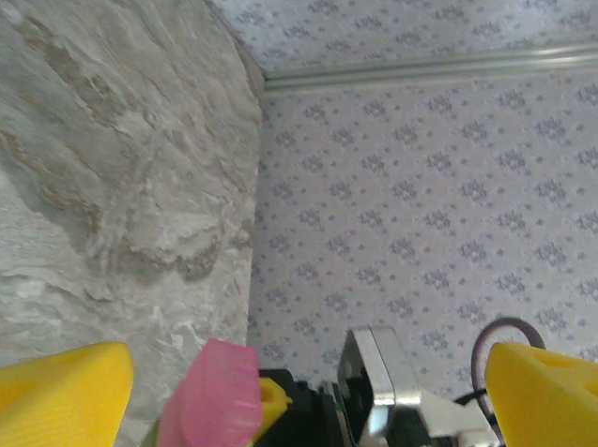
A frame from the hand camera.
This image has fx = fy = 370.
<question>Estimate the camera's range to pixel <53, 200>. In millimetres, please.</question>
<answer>I'd estimate 334 mm.</answer>
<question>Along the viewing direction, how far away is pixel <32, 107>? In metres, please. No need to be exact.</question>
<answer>Maybe 0.31 m.</answer>
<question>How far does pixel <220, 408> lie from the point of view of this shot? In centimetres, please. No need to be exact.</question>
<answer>14 cm.</answer>
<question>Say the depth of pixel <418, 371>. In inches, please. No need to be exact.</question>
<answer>Depth: 28 in.</answer>
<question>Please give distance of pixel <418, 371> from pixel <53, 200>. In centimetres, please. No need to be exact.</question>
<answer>Roughly 66 cm in a straight line.</answer>
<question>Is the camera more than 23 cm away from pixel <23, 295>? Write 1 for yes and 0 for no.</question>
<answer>1</answer>
